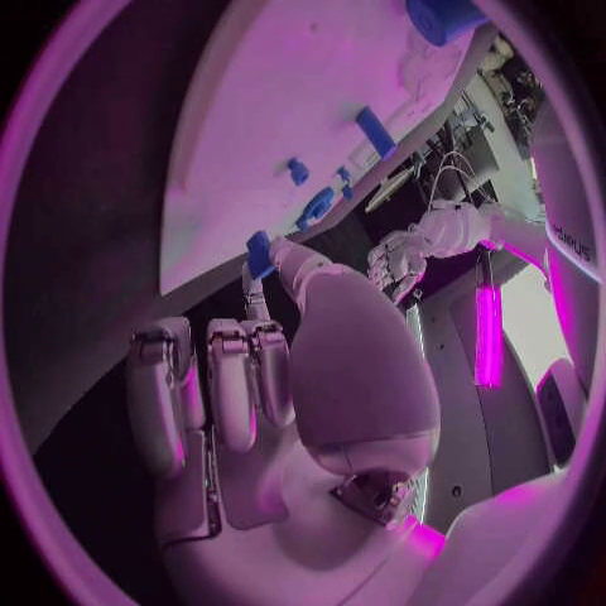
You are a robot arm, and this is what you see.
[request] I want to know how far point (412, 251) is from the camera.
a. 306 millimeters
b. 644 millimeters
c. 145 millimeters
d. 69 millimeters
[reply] a
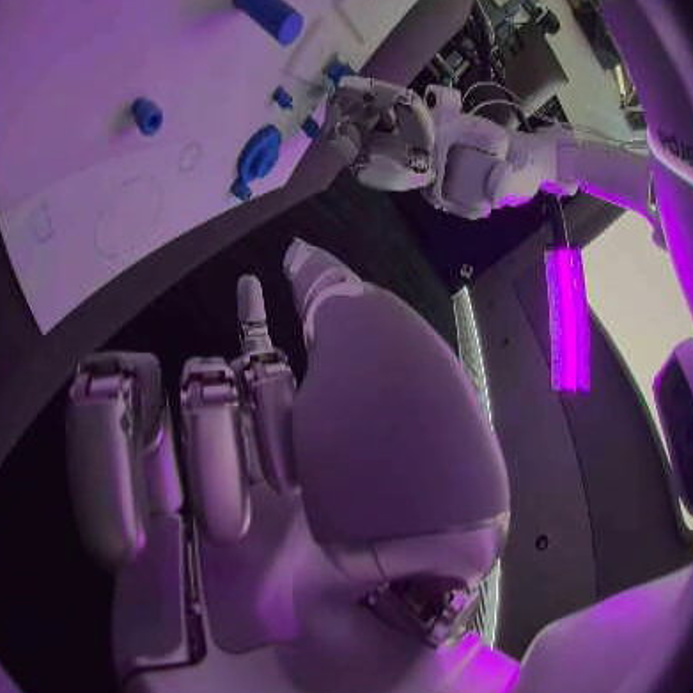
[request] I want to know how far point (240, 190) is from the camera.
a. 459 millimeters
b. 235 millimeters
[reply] b
